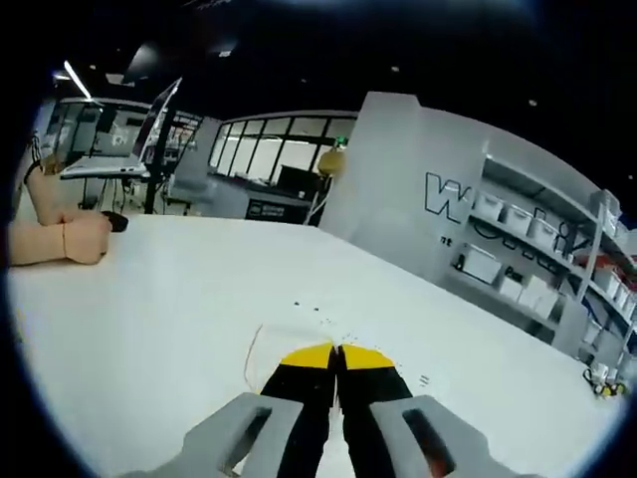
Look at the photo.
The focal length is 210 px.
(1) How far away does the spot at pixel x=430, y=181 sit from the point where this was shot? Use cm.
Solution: 220.3 centimeters
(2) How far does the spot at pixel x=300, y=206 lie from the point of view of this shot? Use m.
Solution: 2.539 meters
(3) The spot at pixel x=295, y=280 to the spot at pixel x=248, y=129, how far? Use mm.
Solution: 5411 millimeters
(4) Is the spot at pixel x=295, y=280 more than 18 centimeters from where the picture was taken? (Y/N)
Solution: Y
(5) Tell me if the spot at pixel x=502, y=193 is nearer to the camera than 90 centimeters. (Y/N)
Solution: N
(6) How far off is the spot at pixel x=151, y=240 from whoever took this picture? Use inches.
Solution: 12.6 inches
